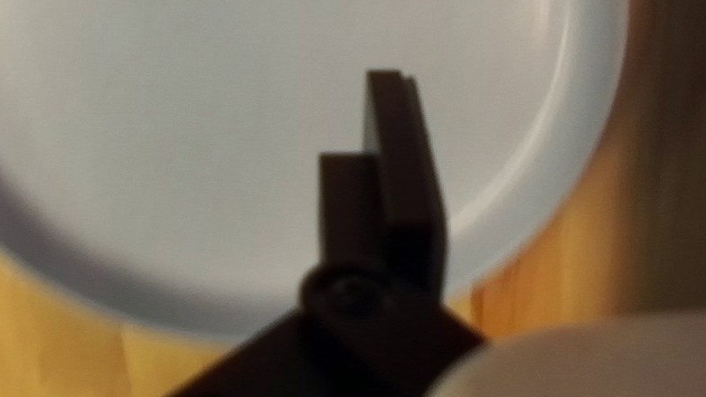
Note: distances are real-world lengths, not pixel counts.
The distance of pixel 679,71 from pixel 355,107 is about 11 centimetres.
The real-world distance between pixel 563,25 and pixel 649,211 is approximately 8 centimetres.
Looking at pixel 563,25 and pixel 89,315, what sits nearer the lens is pixel 563,25.
For pixel 645,347 versus pixel 649,211, the deeper object is pixel 649,211.
The 3D distance between pixel 531,323 and pixel 89,315 comes to 18 centimetres.
Pixel 355,107 lies at roughly 34 centimetres from the camera.
Measured from the camera, pixel 679,71 is 34 centimetres away.
